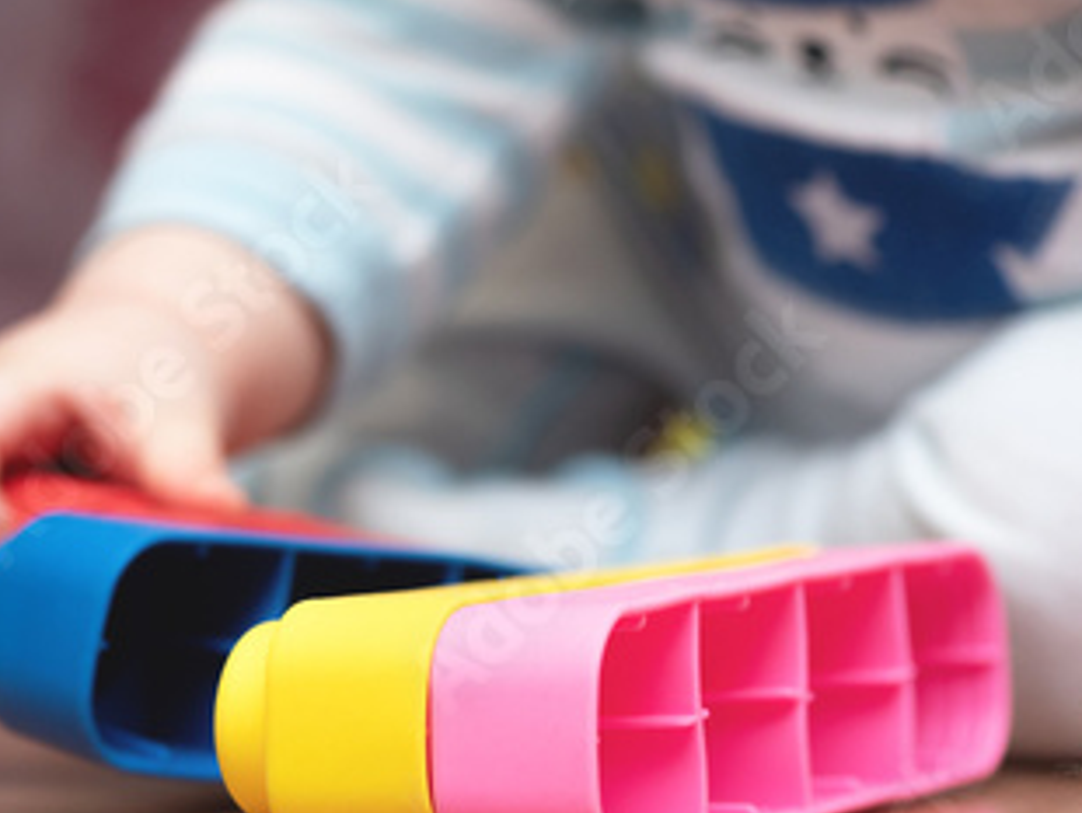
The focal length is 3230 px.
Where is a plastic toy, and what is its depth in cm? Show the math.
Location: (616, 706)
Endpoints: (218, 741), (1006, 671)
Span in pixels = sqrt((1006 - 218)^2 + (741 - 671)^2) = 791 px
True span: about 11.9 cm
Distance = focal length * true span / span in pixels = 3230 * 11.9 / 791 = 48.6 cm
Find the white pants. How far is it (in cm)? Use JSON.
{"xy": [982, 458], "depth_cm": 59.3}
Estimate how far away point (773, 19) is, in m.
0.665
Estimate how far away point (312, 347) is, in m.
0.683
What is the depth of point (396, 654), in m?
0.475
